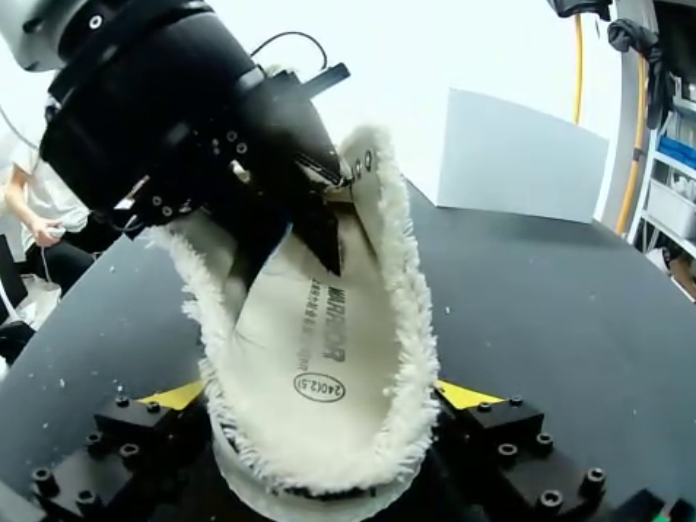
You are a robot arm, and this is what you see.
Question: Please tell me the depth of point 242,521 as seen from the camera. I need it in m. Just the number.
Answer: 0.070

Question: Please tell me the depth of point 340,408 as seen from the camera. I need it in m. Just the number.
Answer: 0.089

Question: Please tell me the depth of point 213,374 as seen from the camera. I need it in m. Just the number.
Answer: 0.080

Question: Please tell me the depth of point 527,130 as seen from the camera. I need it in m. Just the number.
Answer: 0.303

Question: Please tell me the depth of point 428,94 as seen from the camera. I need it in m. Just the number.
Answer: 0.330

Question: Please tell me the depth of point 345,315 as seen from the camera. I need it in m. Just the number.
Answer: 0.131

